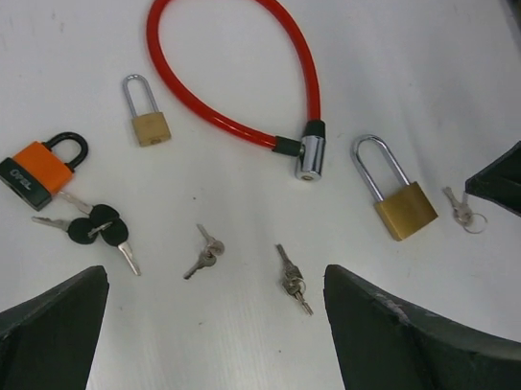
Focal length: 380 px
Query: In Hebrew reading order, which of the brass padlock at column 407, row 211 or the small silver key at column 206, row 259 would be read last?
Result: the small silver key
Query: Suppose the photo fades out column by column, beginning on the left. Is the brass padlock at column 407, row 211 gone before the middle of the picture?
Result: no
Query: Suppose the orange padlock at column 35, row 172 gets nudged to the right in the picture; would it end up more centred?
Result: yes
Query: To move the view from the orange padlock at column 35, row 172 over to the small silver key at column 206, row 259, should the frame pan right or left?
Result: right
